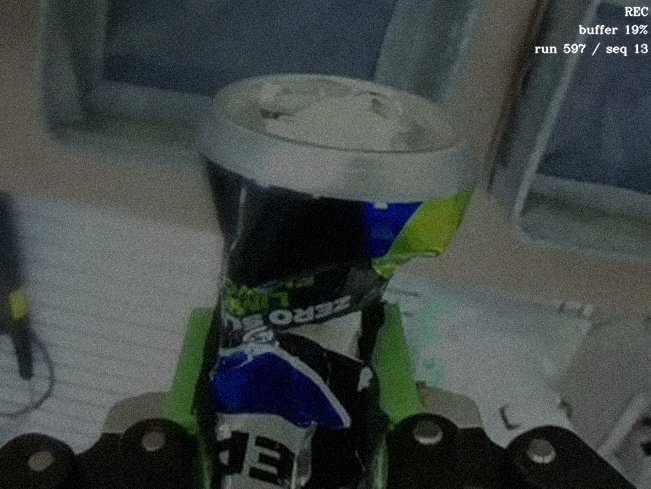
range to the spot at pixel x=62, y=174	585 mm
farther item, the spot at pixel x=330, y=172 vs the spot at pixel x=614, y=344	the spot at pixel x=614, y=344
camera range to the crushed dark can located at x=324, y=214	117 mm
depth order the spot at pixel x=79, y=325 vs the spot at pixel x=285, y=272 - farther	the spot at pixel x=79, y=325
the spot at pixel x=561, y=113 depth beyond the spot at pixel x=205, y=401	464 mm
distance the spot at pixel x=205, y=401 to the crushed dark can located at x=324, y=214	40 mm
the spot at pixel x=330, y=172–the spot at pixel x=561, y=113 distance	526 mm
